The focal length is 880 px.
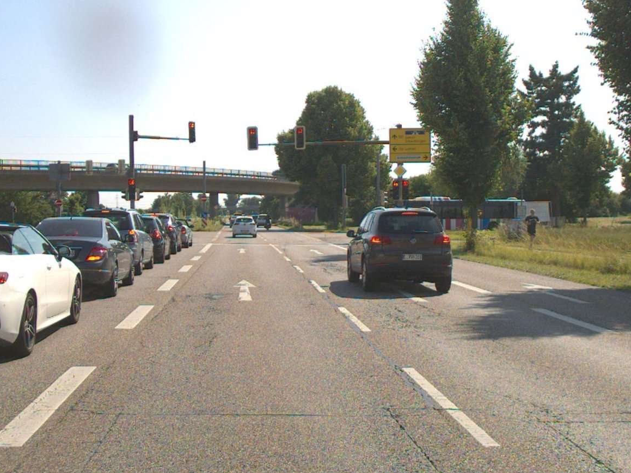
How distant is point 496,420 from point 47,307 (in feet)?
18.8

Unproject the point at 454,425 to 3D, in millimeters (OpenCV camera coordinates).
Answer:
(1016, 1320, 6542)

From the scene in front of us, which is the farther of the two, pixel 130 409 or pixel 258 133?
pixel 258 133

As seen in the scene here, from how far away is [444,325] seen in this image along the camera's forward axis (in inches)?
490

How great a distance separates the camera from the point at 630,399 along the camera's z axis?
7.55m

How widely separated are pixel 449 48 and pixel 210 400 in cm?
3485

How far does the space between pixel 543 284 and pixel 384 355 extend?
37.0ft

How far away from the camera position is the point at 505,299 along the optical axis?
16382 mm

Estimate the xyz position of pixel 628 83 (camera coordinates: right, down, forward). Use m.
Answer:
(7.61, -3.57, 21.80)

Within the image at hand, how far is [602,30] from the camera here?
22255 millimetres

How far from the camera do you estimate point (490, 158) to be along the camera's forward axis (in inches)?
1567

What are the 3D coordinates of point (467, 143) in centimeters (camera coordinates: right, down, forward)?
(680, -398, 3962)

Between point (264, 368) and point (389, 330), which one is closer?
point (264, 368)

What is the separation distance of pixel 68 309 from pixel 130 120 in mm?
37947

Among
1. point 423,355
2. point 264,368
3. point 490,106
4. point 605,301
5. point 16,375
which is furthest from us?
point 490,106

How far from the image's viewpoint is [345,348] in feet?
33.3

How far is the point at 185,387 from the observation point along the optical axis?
779cm

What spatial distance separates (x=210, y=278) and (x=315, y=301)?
5578 mm

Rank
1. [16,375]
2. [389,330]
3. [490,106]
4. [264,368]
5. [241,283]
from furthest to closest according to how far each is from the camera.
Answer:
[490,106] → [241,283] → [389,330] → [264,368] → [16,375]

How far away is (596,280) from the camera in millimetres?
21699

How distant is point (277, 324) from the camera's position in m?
12.2

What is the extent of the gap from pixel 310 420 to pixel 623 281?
53.9 feet

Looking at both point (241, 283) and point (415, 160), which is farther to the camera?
point (415, 160)
